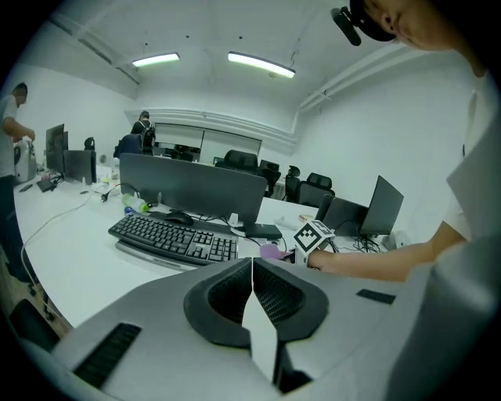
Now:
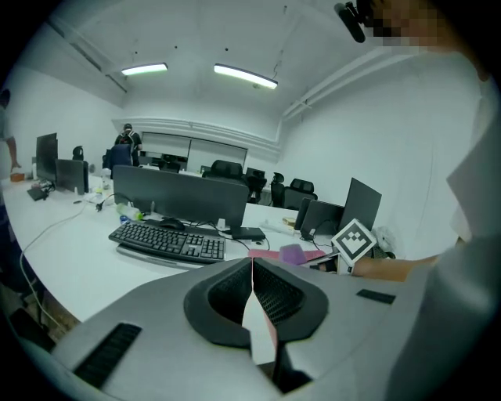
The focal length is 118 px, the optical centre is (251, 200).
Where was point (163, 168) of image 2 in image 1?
[174, 158]
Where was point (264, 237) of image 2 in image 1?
[280, 236]
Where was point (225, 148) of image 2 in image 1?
[239, 139]
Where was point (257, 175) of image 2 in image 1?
[272, 167]
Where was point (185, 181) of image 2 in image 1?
[196, 170]
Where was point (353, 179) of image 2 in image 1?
[380, 177]
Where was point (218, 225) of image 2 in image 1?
[230, 220]
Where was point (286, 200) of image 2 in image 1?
[301, 196]
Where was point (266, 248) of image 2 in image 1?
[282, 249]
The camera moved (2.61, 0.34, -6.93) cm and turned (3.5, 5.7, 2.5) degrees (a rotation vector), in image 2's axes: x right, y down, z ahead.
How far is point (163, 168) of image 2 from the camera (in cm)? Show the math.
In image 1: (174, 158)
Lens distortion: too large to triangulate
Depth ≈ 214.2 cm
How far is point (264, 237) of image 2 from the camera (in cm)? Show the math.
In image 1: (280, 236)
Lens distortion: small
Corrected for the turn = (280, 236) rotated by (-3.5, -5.7, -2.5) degrees = (270, 242)
Shift in x = 270 − 264 = 6 px, too small to triangulate
Depth ≈ 61.5 cm
